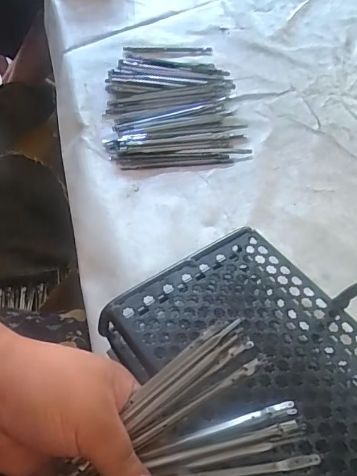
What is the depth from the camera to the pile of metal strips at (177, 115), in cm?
59.4
